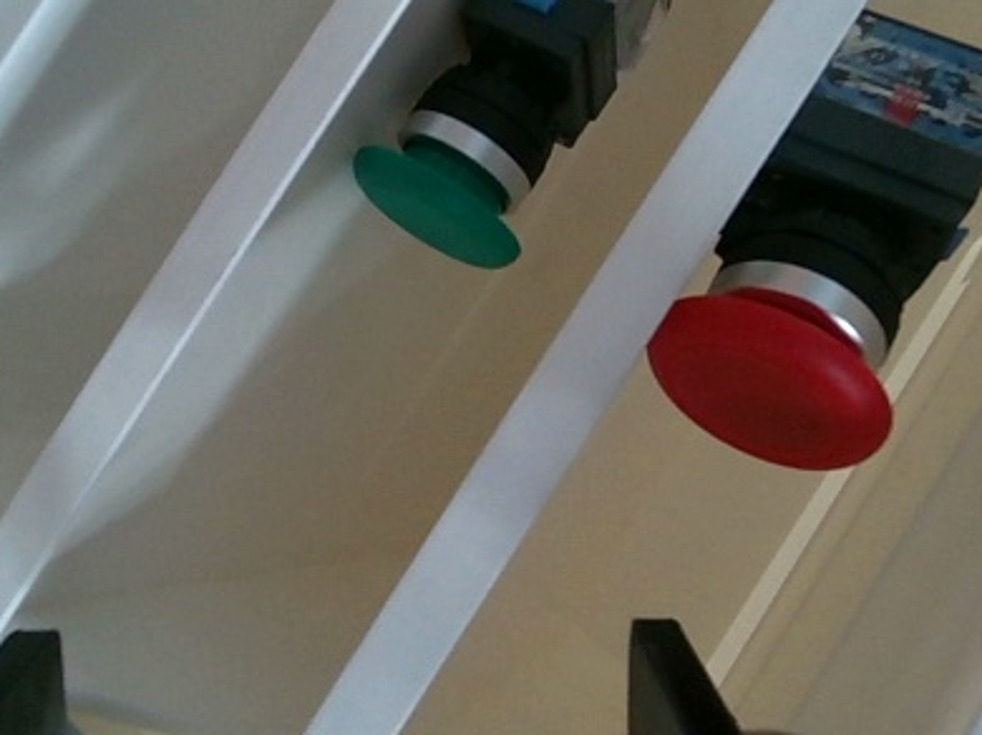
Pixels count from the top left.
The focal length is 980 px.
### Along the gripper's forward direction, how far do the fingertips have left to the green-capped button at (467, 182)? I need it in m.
0.031 meters

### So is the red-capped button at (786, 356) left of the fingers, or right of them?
right

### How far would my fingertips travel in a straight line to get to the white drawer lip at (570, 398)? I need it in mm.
60 millimeters

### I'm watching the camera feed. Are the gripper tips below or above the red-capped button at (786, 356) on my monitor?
below

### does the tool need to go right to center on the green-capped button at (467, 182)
yes

